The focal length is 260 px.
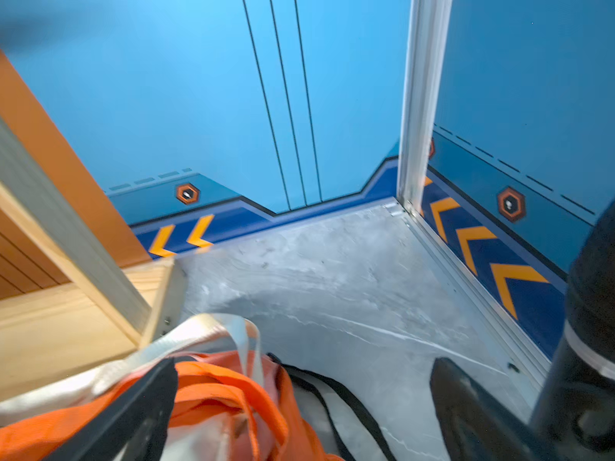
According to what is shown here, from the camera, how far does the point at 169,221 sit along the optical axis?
525 mm

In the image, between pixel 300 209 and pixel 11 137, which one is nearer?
pixel 11 137

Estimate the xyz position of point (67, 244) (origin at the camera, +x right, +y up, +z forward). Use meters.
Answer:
(-0.250, -0.013, 0.264)

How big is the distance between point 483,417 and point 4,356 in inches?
25.63

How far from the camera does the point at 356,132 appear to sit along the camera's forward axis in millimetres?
503

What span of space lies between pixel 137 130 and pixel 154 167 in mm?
62

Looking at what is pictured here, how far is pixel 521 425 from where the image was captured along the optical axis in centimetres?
6.5

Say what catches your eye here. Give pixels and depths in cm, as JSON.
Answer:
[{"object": "loose straps", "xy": [203, 325], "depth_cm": 31.4}]

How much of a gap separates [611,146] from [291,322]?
39.5cm

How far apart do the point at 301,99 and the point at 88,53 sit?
309 mm

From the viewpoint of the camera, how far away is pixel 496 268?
1.341ft

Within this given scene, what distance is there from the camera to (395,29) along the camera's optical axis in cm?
41.5

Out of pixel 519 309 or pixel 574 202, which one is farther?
pixel 519 309

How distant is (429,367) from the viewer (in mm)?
322

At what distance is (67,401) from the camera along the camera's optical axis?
0.29 meters

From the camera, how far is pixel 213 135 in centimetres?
44.9

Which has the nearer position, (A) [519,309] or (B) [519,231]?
(B) [519,231]

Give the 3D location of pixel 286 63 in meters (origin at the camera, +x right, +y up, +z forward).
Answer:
(-0.035, 0.251, 0.409)
